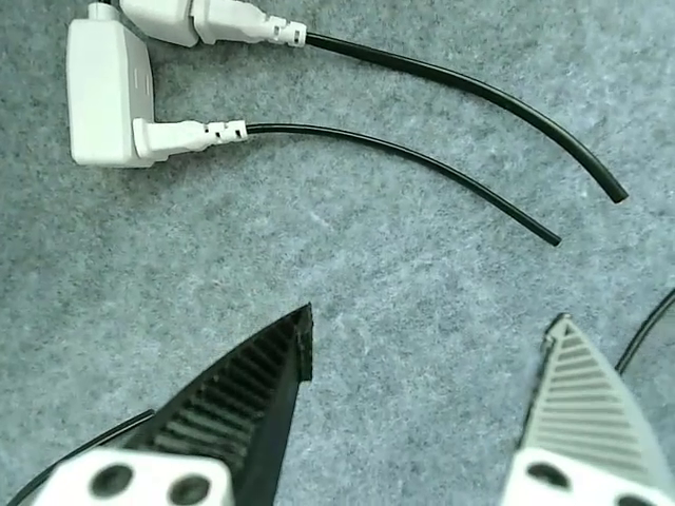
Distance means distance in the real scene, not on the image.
### how far the spot at column 365, row 81 from the spot at column 94, row 484
Tell me briefly.
~6.2 inches

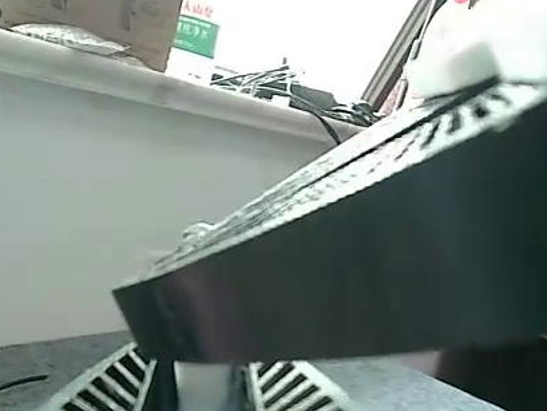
### how far the spot at column 249, row 162 from the spot at column 484, row 404
Tell me briefly.
~14.1 inches

